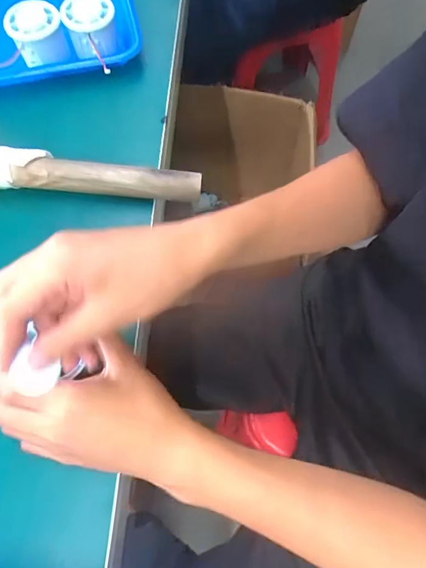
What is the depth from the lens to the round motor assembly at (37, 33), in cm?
47.4
